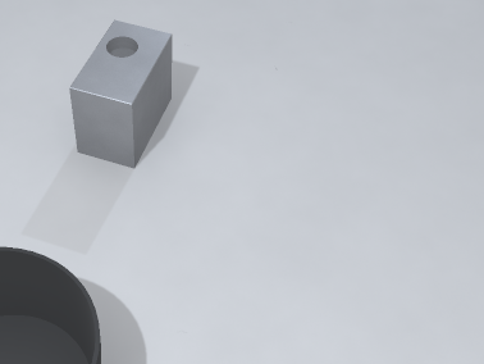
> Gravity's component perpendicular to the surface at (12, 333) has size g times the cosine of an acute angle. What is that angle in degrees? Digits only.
0
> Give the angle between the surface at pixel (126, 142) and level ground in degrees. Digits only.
90
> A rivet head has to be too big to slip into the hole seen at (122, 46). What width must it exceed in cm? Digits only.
2.1
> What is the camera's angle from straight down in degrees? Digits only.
40
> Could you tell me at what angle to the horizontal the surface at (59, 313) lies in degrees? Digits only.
82
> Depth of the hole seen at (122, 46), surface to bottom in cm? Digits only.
1.0
